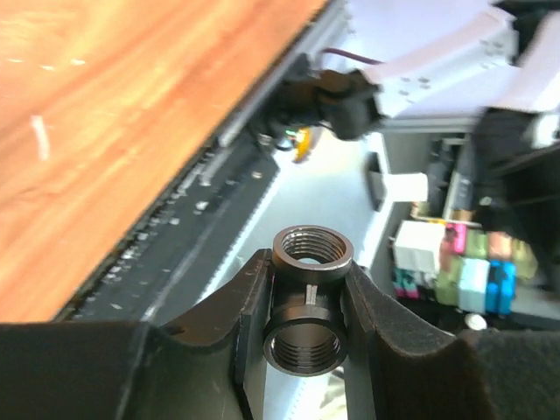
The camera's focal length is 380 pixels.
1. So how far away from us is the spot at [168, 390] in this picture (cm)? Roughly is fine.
5 centimetres
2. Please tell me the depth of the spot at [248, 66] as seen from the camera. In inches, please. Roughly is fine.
20 inches
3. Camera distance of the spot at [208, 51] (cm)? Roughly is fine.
45 centimetres
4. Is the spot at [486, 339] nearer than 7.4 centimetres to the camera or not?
yes
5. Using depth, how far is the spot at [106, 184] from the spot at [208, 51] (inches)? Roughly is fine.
8 inches
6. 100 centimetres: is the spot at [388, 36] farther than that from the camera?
no
